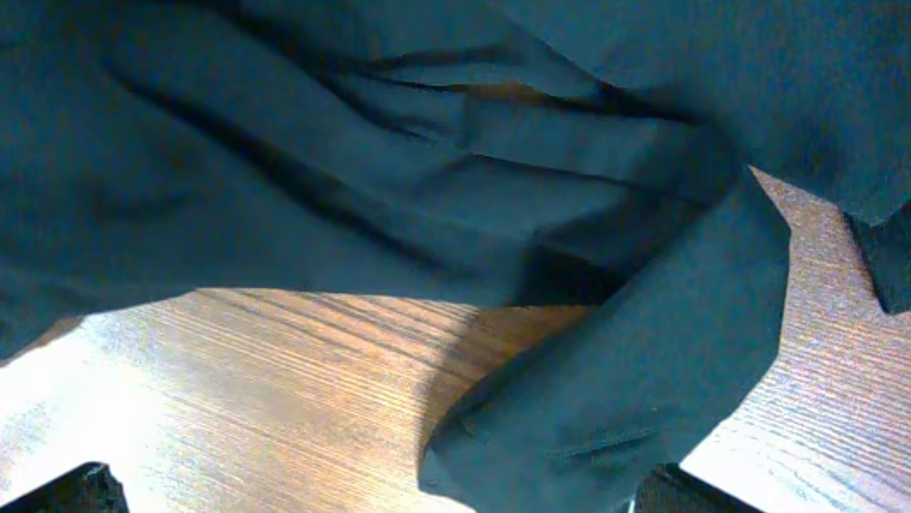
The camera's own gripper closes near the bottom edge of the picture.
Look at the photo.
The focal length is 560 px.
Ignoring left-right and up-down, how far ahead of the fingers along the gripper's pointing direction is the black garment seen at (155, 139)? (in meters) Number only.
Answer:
0.232
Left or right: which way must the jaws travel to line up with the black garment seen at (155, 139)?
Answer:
left
